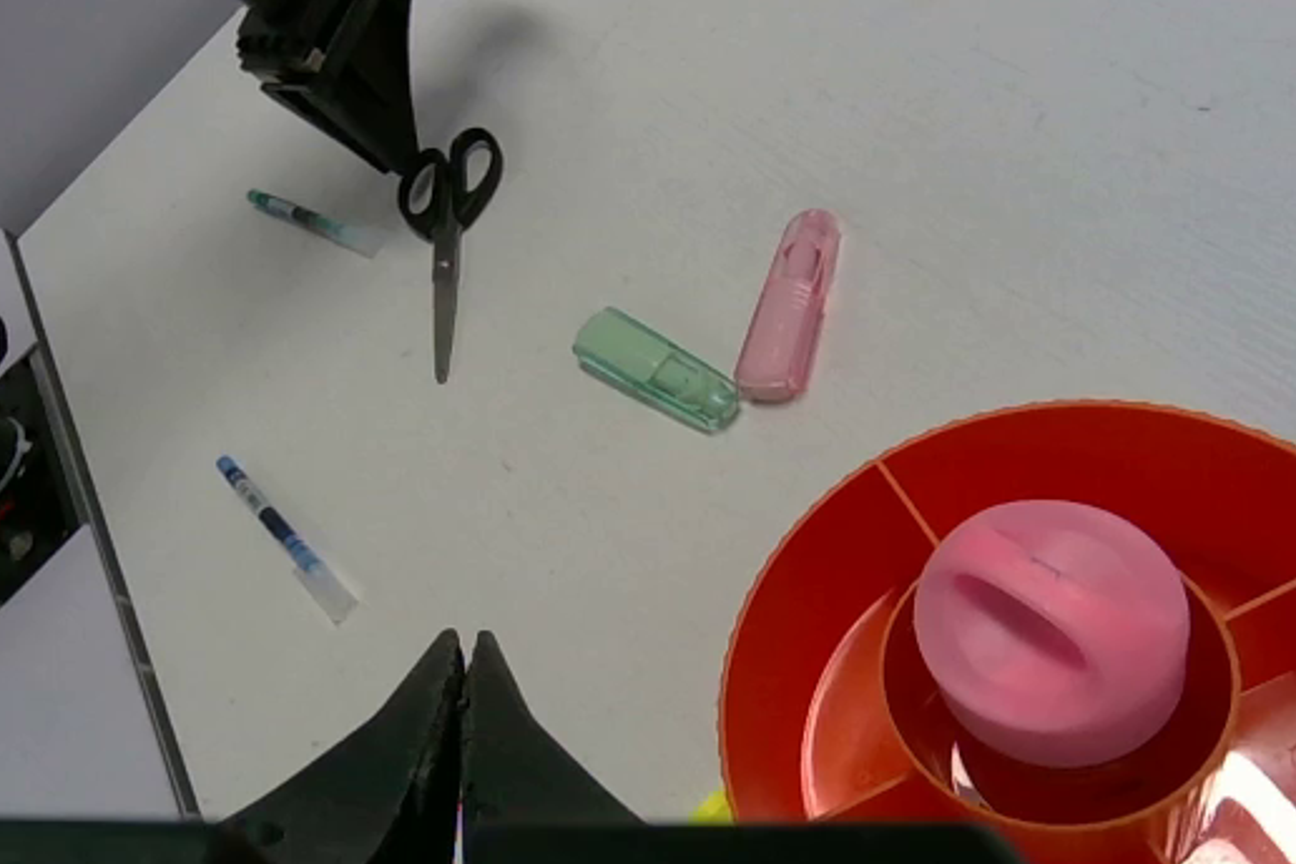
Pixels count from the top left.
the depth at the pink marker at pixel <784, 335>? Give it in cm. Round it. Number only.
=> 38
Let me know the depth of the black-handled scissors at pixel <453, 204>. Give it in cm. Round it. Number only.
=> 53
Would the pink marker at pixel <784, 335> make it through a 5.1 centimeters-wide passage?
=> yes
